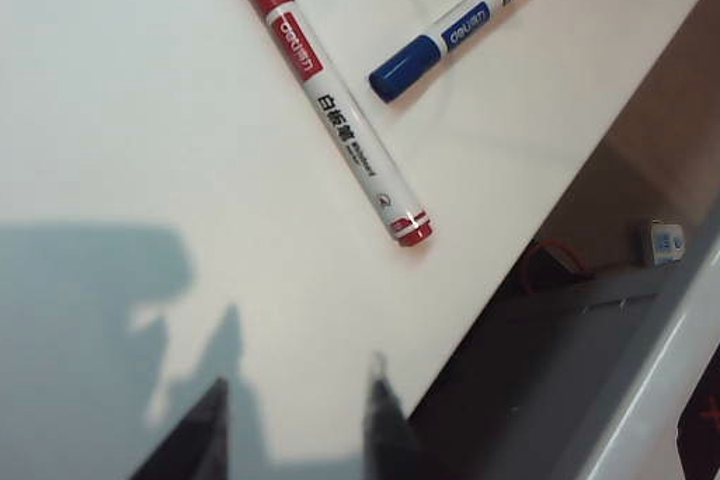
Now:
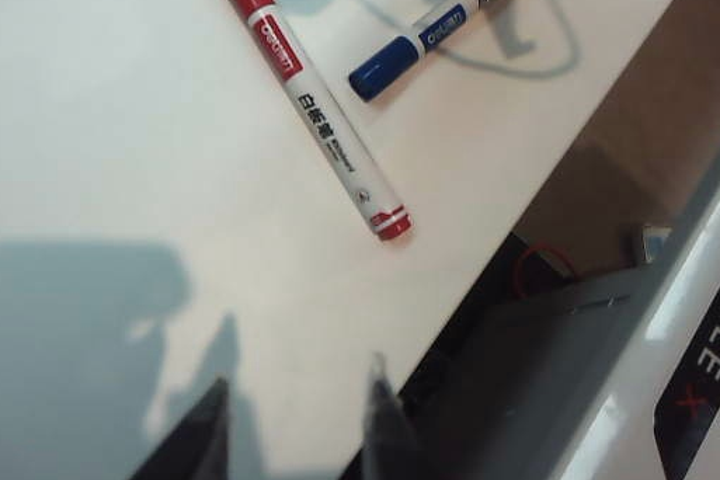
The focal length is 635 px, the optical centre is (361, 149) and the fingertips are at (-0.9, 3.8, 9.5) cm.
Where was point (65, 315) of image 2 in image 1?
[65, 301]
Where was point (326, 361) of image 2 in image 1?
[336, 361]
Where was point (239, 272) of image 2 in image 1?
[248, 268]
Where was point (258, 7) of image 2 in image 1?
[277, 4]
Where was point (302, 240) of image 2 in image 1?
[318, 243]
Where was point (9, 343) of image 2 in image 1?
[8, 328]
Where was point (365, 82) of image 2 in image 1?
[386, 82]
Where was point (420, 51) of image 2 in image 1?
[442, 50]
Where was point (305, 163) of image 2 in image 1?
[322, 164]
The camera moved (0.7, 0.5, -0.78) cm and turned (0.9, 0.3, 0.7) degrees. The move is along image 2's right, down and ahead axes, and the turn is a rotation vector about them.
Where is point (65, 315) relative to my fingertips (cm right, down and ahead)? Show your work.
In image 1: (65, 301)
Lens distortion: small
With the camera's turn undone = (65, 301) rotated by (-0.9, -0.3, -0.7) degrees = (62, 316)
Shift in x = 62 - 65 = -3 px, too small to triangulate
Depth by eye ≈ 23.5 cm
Right of the camera = (x - centre x) × depth / focal length = (65 - 361) × 23.5 / 635 = -11.0 cm
Down from the camera = (y - centre y) × depth / focal length = (315 - 149) × 23.5 / 635 = 6.1 cm
Offset = (right, down, depth) - fingertips = (-11.0, 6.1, 23.5) - (-0.9, 3.8, 9.5) = (-10.1, 2.3, 14.0) cm
Between the fingers? no
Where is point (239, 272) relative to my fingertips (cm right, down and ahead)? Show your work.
In image 1: (248, 268)
Lens distortion: small
With the camera's turn undone = (248, 268) rotated by (-0.9, -0.3, -0.7) degrees = (246, 280)
Shift in y = 280 - 272 = 8 px, too small to triangulate
Depth by eye ≈ 25.4 cm
Right of the camera = (x - centre x) × depth / focal length = (239 - 361) × 25.4 / 635 = -4.9 cm
Down from the camera = (y - centre y) × depth / focal length = (272 - 149) × 25.4 / 635 = 4.9 cm
Offset = (right, down, depth) - fingertips = (-4.9, 4.9, 25.4) - (-0.9, 3.8, 9.5) = (-4.0, 1.1, 15.9) cm
Between the fingers? no
